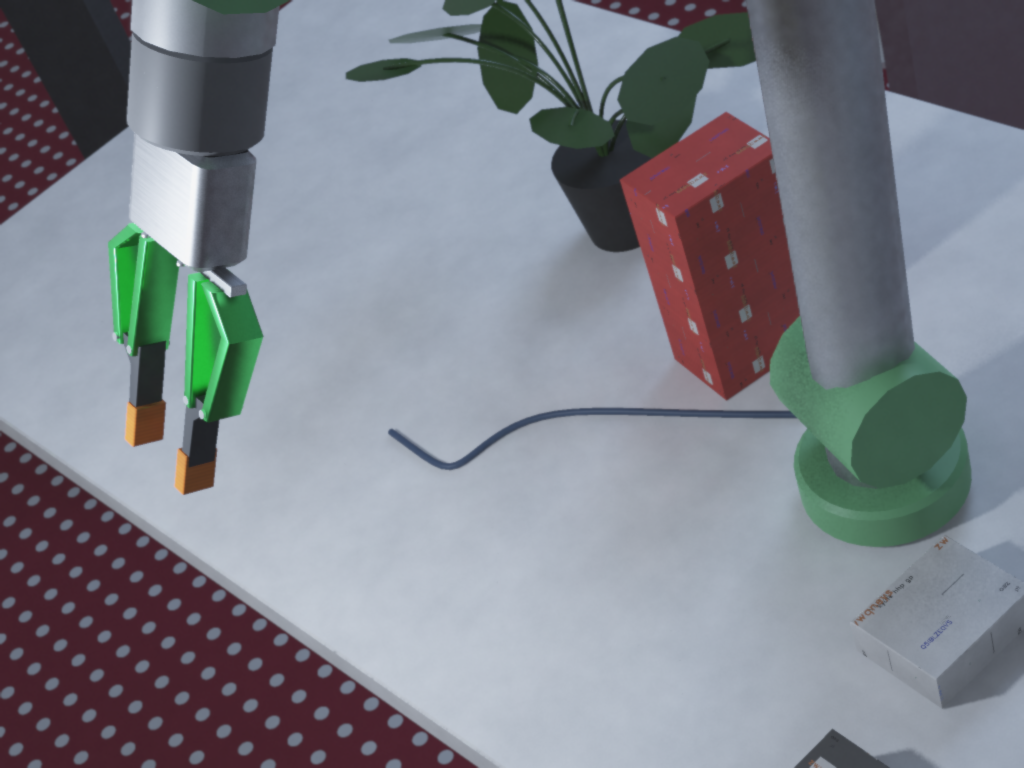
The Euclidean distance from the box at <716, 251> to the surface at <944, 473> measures 0.22 m.
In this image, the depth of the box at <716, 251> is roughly 1.24 m.
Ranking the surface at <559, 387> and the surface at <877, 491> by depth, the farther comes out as the surface at <559, 387>.
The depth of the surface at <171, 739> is 2.50 m.
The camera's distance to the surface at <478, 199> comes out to 1.58 m.
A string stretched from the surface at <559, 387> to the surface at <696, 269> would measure 0.19 m.
